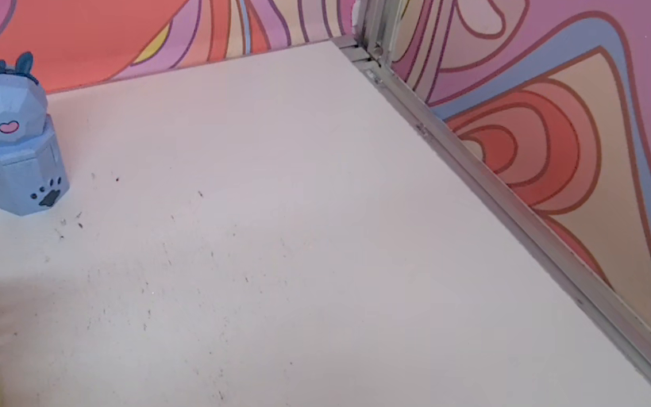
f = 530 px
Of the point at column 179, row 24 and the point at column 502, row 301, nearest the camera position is the point at column 502, row 301.
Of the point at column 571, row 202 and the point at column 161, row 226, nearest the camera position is the point at column 161, row 226.
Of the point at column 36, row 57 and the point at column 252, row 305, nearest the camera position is the point at column 252, row 305.
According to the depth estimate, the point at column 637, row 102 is 43.5 centimetres from the camera.
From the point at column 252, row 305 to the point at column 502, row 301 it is 17.1 centimetres.
